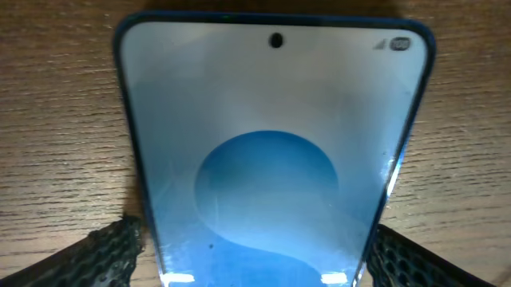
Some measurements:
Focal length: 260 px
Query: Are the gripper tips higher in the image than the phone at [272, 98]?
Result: no
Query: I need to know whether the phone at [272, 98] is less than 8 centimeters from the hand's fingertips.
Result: yes
